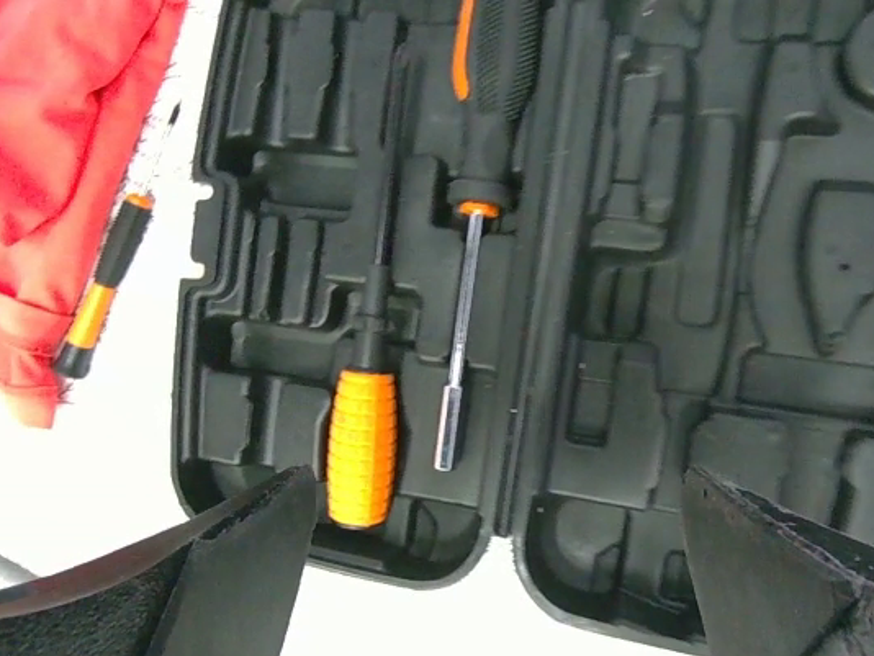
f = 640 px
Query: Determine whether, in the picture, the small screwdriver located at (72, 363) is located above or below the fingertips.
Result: Above.
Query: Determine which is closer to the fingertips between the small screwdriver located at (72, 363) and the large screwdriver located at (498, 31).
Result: The large screwdriver.
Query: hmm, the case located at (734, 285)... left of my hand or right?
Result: Right.
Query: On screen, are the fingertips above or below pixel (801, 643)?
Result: Above.
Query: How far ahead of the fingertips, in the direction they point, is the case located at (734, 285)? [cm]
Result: 10.4 cm.
